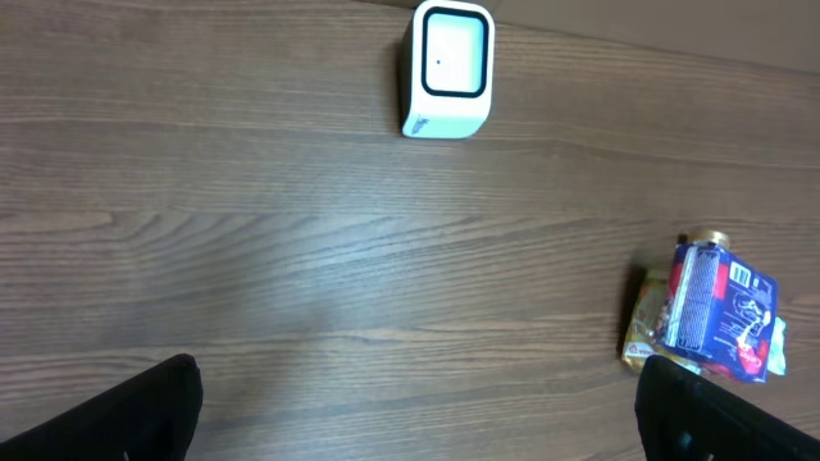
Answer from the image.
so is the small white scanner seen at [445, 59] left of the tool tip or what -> No.
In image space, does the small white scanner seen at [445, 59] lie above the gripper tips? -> Yes.
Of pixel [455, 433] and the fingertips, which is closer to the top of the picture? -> The fingertips.
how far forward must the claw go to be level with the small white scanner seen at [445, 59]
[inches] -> 15 inches.
